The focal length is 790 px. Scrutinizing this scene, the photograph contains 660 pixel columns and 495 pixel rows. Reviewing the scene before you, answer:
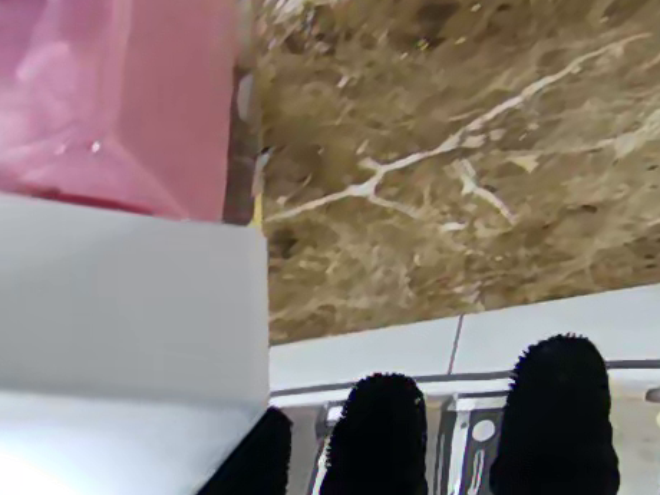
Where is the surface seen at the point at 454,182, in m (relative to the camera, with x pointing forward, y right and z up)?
(0.505, 0.076, 0.039)

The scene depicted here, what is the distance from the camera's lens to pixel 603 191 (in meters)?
0.494

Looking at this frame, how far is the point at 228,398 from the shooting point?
10.5 cm

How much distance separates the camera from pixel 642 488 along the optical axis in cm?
58.5

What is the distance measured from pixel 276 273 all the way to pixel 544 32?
0.983 ft

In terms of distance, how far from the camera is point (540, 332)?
670mm

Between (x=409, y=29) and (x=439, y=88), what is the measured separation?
1.71 inches

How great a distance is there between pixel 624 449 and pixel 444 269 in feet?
0.655

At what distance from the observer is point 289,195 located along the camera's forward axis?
1.772 feet

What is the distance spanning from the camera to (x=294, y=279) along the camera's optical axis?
63.6cm

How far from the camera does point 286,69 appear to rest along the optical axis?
0.442 meters

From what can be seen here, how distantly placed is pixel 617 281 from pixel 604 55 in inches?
8.45

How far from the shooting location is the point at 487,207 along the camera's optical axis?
52.3 centimetres

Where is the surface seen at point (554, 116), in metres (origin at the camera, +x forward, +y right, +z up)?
(0.446, 0.120, 0.069)

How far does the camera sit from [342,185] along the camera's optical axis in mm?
524

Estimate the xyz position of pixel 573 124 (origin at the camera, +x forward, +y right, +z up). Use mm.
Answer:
(450, 131, 66)

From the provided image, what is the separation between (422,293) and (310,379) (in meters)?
0.229

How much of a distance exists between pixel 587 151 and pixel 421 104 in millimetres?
100
